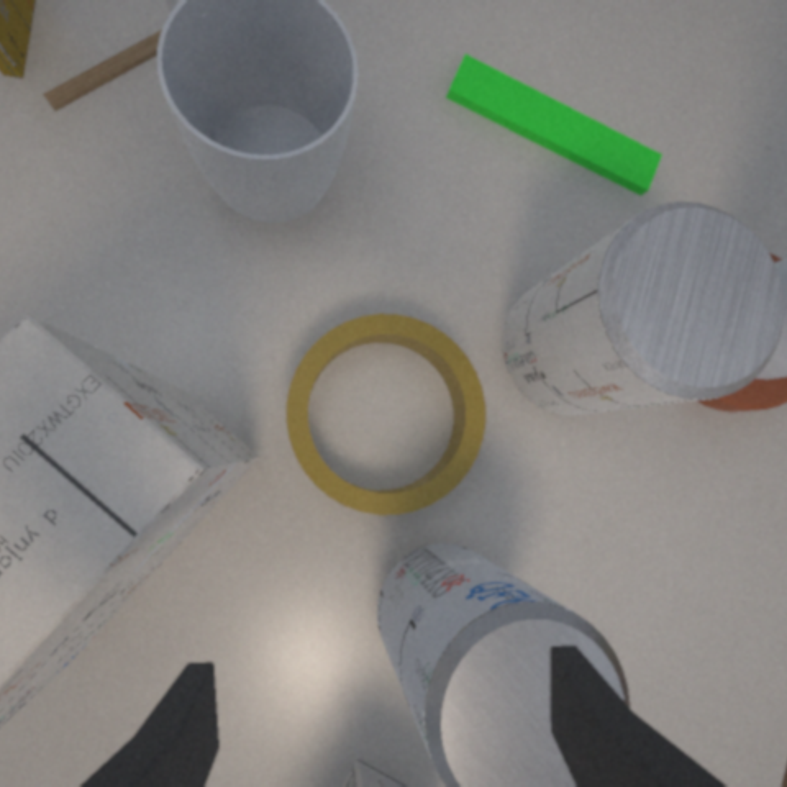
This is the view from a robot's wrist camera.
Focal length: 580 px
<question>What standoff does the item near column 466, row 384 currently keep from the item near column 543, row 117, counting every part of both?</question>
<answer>12.8 cm.</answer>
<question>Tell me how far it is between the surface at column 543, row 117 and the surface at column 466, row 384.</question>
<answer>16.0 cm.</answer>
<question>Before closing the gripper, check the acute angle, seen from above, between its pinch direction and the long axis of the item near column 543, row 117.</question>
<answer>26 degrees.</answer>
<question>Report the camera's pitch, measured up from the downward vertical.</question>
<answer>10 degrees.</answer>
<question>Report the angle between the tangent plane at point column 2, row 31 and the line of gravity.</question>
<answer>0 degrees.</answer>
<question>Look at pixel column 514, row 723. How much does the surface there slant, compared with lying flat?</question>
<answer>0 degrees.</answer>
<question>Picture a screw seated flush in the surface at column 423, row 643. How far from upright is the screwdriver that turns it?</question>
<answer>90 degrees.</answer>
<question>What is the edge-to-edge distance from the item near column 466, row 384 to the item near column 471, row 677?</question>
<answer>2.1 cm.</answer>
